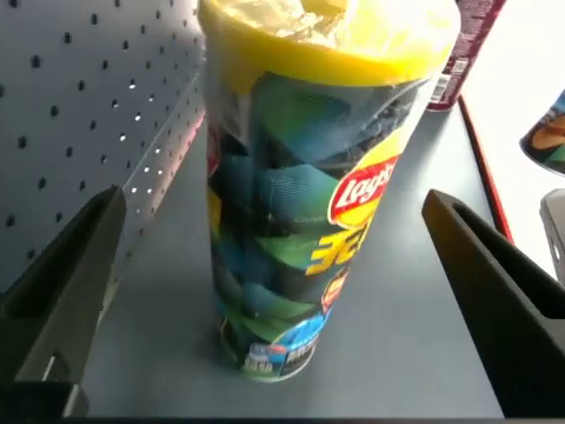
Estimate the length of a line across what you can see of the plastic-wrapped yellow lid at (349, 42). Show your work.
Real size ≈ 6.3 cm
Endpoints: (208, 42), (453, 42)
Size in the image = 453 - 208 = 245 px
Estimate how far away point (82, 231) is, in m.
0.103
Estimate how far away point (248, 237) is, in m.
0.146
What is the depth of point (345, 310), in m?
0.269
